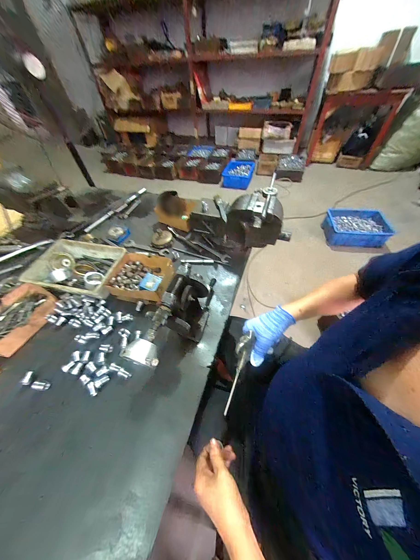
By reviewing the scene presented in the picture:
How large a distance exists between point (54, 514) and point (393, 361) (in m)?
0.513

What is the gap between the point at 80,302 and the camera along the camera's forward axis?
1.678 ft

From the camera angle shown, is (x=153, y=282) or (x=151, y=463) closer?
(x=151, y=463)

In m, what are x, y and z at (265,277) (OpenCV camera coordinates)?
(0.405, -0.021, 1.333)

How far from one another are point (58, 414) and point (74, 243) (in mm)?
473

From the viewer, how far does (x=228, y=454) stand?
34.4 centimetres

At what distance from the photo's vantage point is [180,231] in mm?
734

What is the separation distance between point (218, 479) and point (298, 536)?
13.0 cm

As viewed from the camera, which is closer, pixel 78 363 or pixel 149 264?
pixel 78 363

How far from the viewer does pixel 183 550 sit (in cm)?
64.4

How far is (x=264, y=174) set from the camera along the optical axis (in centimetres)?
236.5

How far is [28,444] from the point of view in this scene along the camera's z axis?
0.338 m

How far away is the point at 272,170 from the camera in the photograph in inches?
92.32

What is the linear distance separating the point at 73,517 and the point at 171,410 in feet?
0.617

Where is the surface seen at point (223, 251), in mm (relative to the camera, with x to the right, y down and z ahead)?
(49, -101, 637)

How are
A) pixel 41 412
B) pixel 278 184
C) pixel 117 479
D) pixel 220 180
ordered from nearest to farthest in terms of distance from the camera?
1. pixel 117 479
2. pixel 41 412
3. pixel 278 184
4. pixel 220 180

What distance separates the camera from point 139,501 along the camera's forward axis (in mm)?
291

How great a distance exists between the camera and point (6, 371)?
0.424 meters

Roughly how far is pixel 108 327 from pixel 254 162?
105.82 inches

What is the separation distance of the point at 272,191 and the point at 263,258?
0.825 metres

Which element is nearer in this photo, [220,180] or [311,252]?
[311,252]

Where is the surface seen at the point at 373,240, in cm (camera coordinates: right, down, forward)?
(127.8, -31.0, 141.9)

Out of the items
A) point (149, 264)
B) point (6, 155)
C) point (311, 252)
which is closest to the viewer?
point (149, 264)
